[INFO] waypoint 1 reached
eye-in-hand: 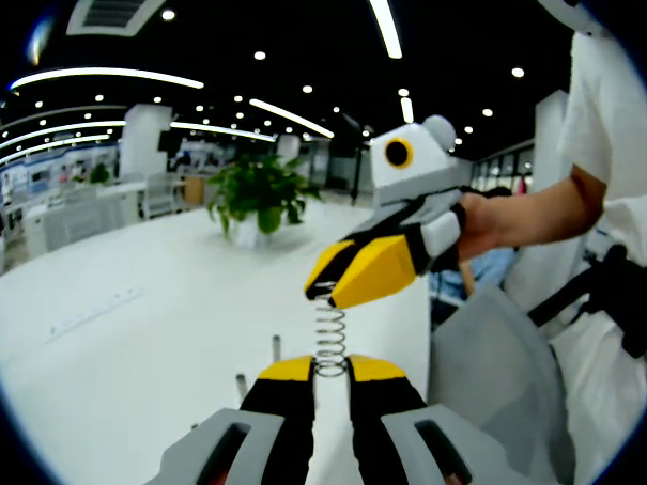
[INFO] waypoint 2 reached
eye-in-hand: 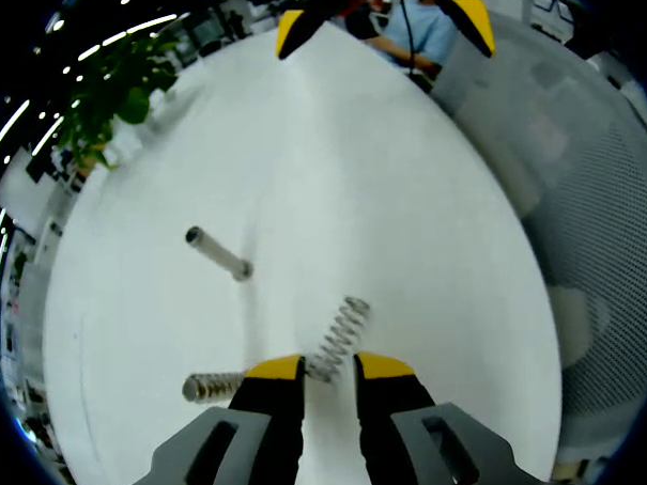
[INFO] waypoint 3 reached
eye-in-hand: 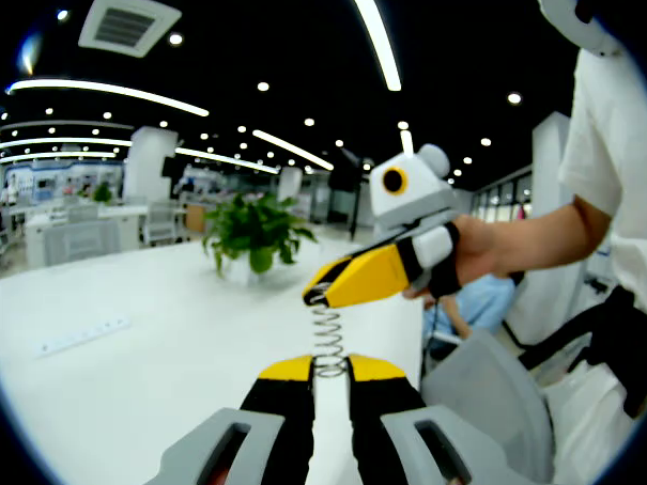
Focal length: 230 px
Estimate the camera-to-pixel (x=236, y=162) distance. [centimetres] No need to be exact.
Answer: 573
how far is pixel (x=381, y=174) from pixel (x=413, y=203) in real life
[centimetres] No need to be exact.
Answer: 4
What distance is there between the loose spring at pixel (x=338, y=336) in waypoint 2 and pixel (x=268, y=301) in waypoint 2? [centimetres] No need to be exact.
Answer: 5
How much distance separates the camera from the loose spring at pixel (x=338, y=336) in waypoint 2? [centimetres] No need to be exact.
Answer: 12
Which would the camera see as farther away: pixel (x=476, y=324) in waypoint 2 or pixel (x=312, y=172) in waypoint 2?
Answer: pixel (x=312, y=172) in waypoint 2
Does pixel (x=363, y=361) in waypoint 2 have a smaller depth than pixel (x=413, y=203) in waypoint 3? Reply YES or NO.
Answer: YES
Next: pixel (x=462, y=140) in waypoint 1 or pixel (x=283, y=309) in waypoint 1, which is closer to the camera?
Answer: pixel (x=283, y=309) in waypoint 1
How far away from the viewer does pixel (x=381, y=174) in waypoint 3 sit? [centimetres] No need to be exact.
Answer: 21
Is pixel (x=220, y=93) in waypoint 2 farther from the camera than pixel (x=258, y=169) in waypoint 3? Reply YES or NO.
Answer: NO
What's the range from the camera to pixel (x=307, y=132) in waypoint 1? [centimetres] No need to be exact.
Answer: 553
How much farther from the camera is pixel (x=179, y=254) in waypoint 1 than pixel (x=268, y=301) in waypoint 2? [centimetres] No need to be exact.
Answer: 43
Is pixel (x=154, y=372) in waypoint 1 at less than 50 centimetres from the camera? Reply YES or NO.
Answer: YES
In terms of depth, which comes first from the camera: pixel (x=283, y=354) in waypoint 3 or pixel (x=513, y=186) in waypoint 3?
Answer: pixel (x=283, y=354) in waypoint 3
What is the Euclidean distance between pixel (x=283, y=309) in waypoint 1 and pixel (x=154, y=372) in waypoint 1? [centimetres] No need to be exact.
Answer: 27
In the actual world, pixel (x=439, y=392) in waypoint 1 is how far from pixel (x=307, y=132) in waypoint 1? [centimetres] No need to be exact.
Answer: 619
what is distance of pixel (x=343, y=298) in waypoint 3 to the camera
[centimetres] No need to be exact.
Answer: 12
